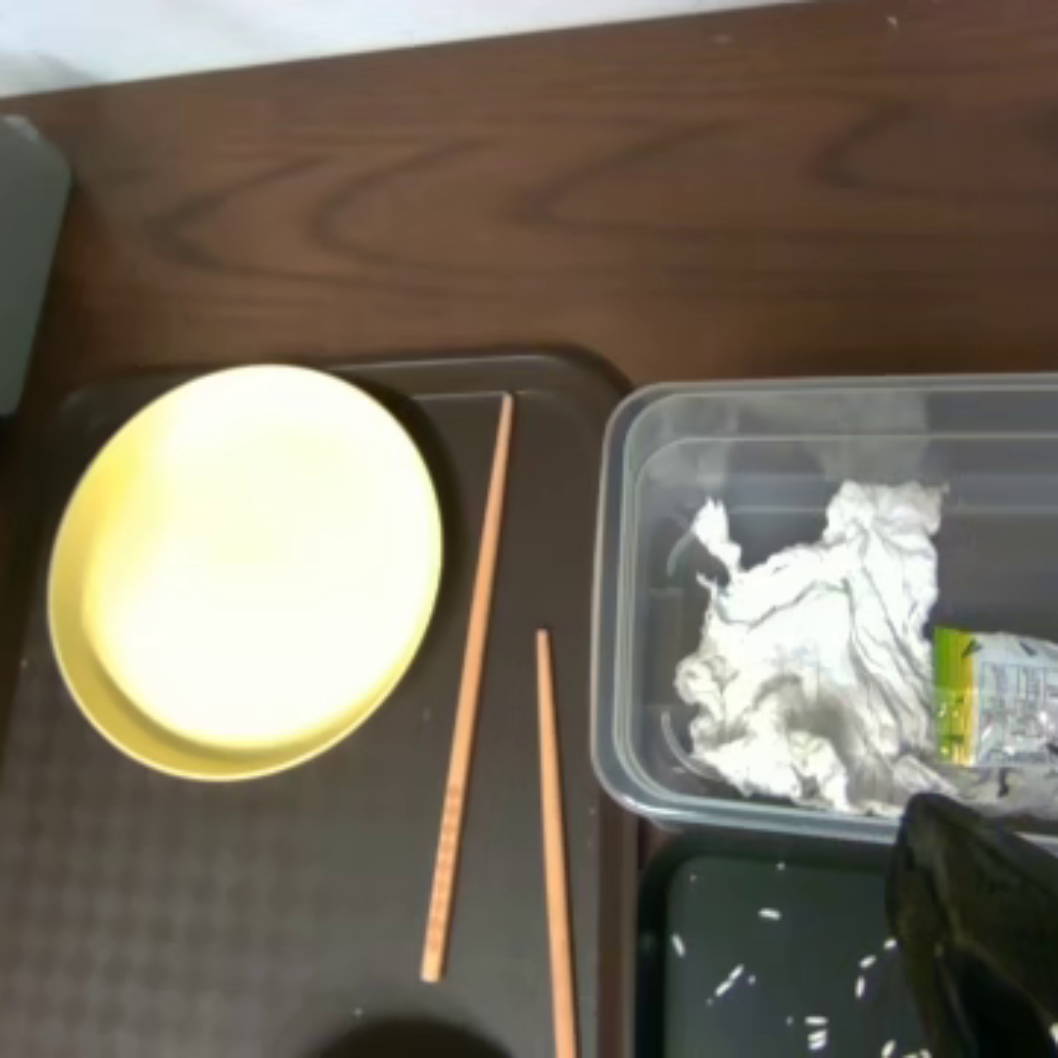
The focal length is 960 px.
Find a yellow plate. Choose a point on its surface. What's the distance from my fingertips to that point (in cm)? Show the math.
Where the fingertips would meet: pixel (403, 875), depth ≈ 9.5 cm
Yellow plate: pixel (248, 539), depth ≈ 43.6 cm
Forward = object depth − fingertip depth = 43.6 − 9.5 = 34.1 cm
Right of the fingertips ≈ -7.2 cm
Down from the fingertips ≈ -2.8 cm
Total distance = √(forward² + right² + down²) = √(34.1² + (-7.2)² + (-2.8)²) = 35.0 cm
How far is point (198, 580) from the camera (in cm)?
43.7
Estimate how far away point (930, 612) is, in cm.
35.0
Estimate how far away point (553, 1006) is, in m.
0.344
